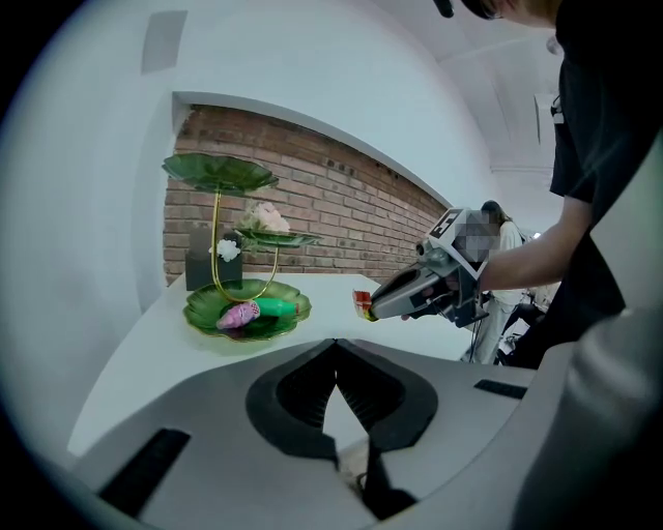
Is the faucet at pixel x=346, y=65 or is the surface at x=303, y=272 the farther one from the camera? Can't see any faucet.
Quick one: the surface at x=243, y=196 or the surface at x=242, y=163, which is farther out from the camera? The surface at x=243, y=196.
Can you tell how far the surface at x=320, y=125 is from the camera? Around 54.8 centimetres.
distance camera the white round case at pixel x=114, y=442 Not in the image.
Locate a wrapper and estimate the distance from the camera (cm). x=363, y=303, 21.1 centimetres
